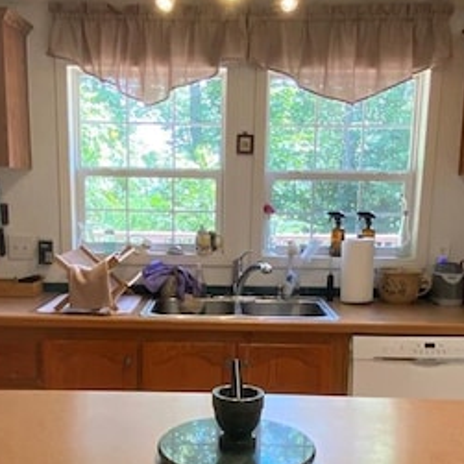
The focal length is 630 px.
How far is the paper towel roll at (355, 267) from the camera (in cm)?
301.6
